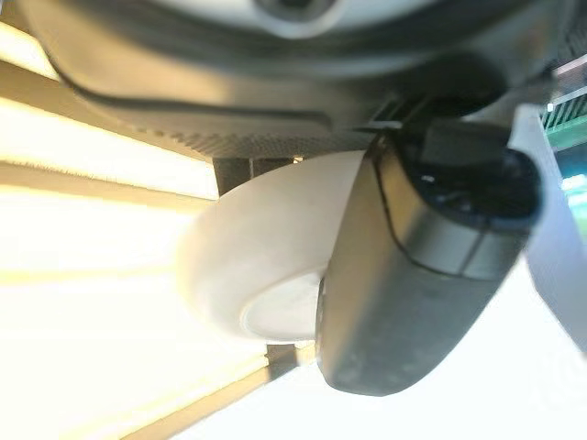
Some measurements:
The spot at column 239, row 48 closer than 3cm to the lens? True or false?
Answer: False
Is the gap between the camera and the spot at column 238, row 307 smaller than 7cm? True or false?
Answer: False
Determine whether the spot at column 284, row 328 is positioned farther from the camera than the spot at column 321, row 265. True or false?
Answer: True
What's the spatial distance between the spot at column 340, row 292 and the spot at column 348, row 345?
Answer: 1.5cm
Give an estimate of the distance between the spot at column 365, row 281 and the spot at column 321, row 265.
Answer: 3.3cm
